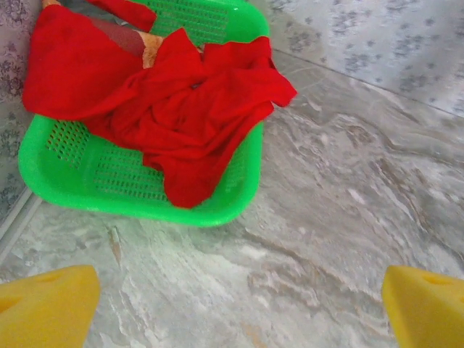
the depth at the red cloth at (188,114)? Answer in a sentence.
The camera sees the red cloth at (188,114) at a depth of 418 millimeters.
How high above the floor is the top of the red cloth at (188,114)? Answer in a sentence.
Measured up from the floor, the highest point of the red cloth at (188,114) is at 129 millimeters.
